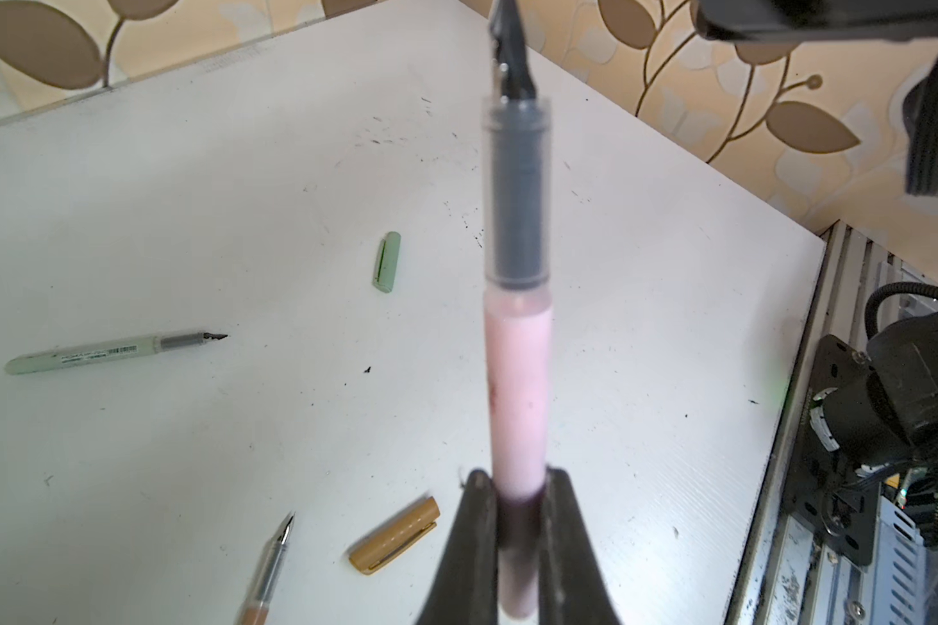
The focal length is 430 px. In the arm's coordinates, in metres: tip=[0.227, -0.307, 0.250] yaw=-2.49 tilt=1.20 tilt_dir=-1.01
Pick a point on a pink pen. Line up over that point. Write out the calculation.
Pink pen: at (509, 191)
Spot straight below the gripper: (519, 492)
Error right in the image: about -0.016 m
Error up in the image: about 0.026 m
Image right, in the arm's axes = (cos(yaw), sin(yaw)) = (cos(-2.49), sin(-2.49)) = (-0.795, -0.606)
Image up, in the arm's axes = (-sin(yaw), cos(yaw)) = (0.606, -0.795)
Move = error right * image right + error up * image up = -0.016 * (-0.795, -0.606) + 0.026 * (0.606, -0.795) = (0.028, -0.011) m
Target = tip + move = (0.227, -0.307) + (0.028, -0.011) = (0.255, -0.318) m
Distance to move = sqrt(0.028^2 + (-0.011)^2) = 0.030 m
Lined up before moving (within 0.02 m)? 0.030 >= 0.02, so no
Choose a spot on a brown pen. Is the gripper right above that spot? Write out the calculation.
Brown pen: at (265, 583)
Spot straight below the gripper: (519, 492)
Error right in the image: about -0.098 m
Error up in the image: about 0.002 m
Image right, in the arm's axes = (cos(yaw), sin(yaw)) = (cos(-2.49), sin(-2.49)) = (-0.795, -0.606)
Image up, in the arm's axes = (-sin(yaw), cos(yaw)) = (0.606, -0.795)
Move = error right * image right + error up * image up = -0.098 * (-0.795, -0.606) + 0.002 * (0.606, -0.795) = (0.079, 0.058) m
Target = tip + move = (0.227, -0.307) + (0.079, 0.058) = (0.306, -0.249) m
Distance to move = sqrt(0.079^2 + 0.058^2) = 0.098 m
Lined up (within 0.02 m)? 0.098 >= 0.02, so no
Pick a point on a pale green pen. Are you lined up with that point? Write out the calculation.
Pale green pen: at (142, 345)
Spot straight below the gripper: (519, 492)
Error right in the image: about -0.223 m
Error up in the image: about 0.127 m
Image right, in the arm's axes = (cos(yaw), sin(yaw)) = (cos(-2.49), sin(-2.49)) = (-0.795, -0.606)
Image up, in the arm's axes = (-sin(yaw), cos(yaw)) = (0.606, -0.795)
Move = error right * image right + error up * image up = -0.223 * (-0.795, -0.606) + 0.127 * (0.606, -0.795) = (0.254, 0.034) m
Target = tip + move = (0.227, -0.307) + (0.254, 0.034) = (0.481, -0.273) m
Distance to move = sqrt(0.254^2 + 0.034^2) = 0.256 m
Lined up (within 0.02 m)? 0.256 >= 0.02, so no
